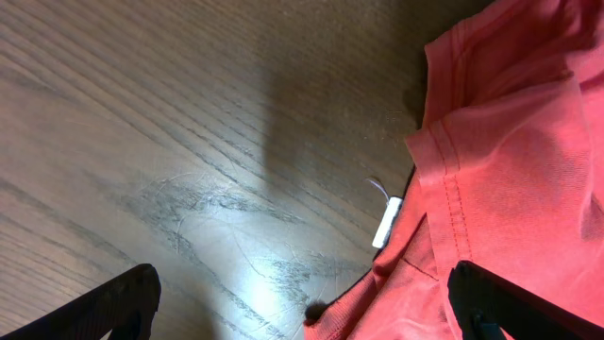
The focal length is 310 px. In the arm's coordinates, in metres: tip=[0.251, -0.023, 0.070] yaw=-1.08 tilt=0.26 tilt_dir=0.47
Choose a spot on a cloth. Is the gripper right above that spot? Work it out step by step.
Cloth: at (502, 209)
Spot straight below the gripper: (302, 201)
Gap right in the image ≈ 0.096 m
Gap up in the image ≈ 0.006 m (measured in the arm's xy plane; from this camera angle, the point appears below the landing spot)
Image right, in the arm's axes = (cos(yaw), sin(yaw)) = (cos(-1.08), sin(-1.08)) = (0.471, -0.882)
Image up, in the arm's axes = (-sin(yaw), cos(yaw)) = (0.882, 0.471)
Move = gap right * image right + gap up * image up = 0.096 * (0.471, -0.882) + 0.006 * (0.882, 0.471) = (0.051, -0.082) m
New position = tip + move = (0.251, -0.023) + (0.051, -0.082) = (0.302, -0.105) m
Length of the move = sqrt(0.051^2 + (-0.082)^2) = 0.097 m
Lined up (within 0.02 m)? 0.097 >= 0.02, so no
